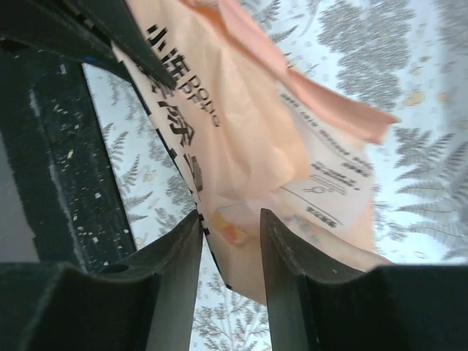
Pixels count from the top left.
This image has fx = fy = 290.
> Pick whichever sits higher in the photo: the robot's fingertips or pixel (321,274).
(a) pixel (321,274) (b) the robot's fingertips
b
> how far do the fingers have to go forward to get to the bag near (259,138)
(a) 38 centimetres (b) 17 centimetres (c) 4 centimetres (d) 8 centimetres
c
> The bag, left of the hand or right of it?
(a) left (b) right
b
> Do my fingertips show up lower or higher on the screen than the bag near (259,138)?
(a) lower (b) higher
a
